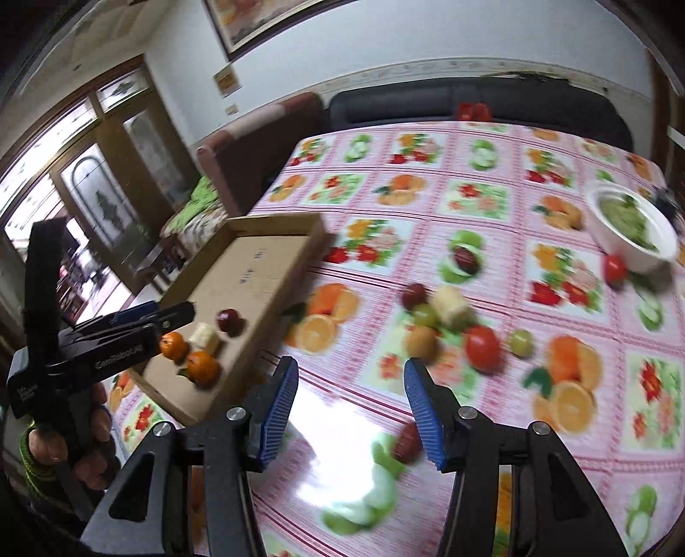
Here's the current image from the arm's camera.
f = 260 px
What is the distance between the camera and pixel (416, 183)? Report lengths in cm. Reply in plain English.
38.5 cm or so.
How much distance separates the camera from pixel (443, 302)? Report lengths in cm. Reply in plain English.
Roughly 21.2 cm.
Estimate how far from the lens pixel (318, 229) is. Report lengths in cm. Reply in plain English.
About 33.3 cm from the camera.
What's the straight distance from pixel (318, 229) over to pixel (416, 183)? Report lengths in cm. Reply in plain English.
Roughly 18.2 cm.
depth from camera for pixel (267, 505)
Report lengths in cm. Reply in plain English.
Approximately 15.2 cm.
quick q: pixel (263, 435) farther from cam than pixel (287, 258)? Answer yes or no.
no
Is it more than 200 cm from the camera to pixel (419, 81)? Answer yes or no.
no
